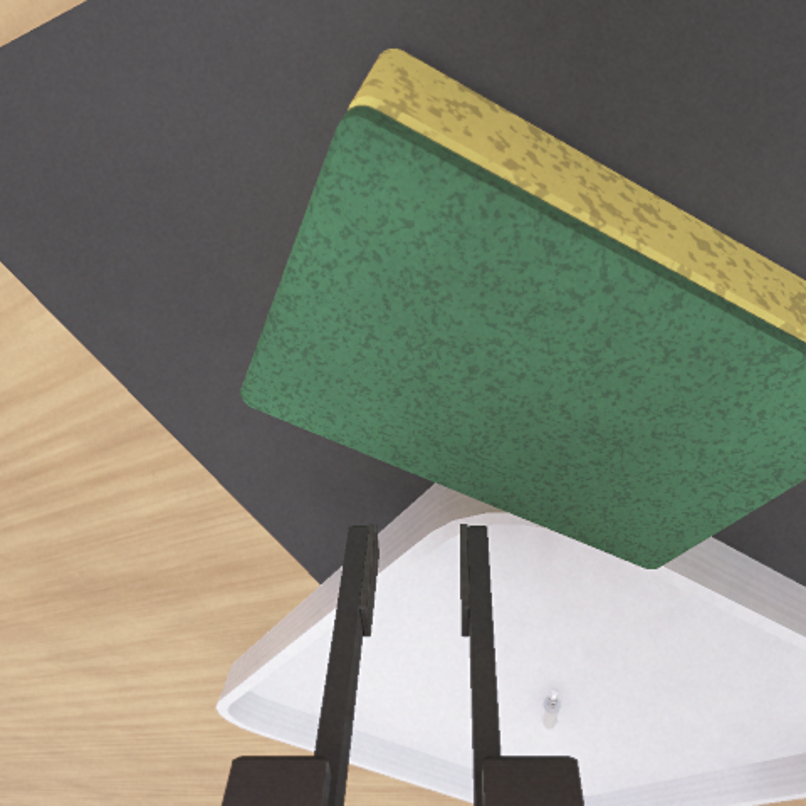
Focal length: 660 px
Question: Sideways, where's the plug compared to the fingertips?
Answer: 5.3 centimetres right

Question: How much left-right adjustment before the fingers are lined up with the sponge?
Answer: 2.4 centimetres right

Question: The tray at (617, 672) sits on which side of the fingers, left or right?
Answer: Right

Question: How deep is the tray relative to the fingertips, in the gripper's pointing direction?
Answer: ~4.7 centimetres

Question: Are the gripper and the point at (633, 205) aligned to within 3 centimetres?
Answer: No

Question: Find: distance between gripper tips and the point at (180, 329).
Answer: ~8.1 centimetres

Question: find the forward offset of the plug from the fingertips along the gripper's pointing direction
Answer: ~4.9 centimetres

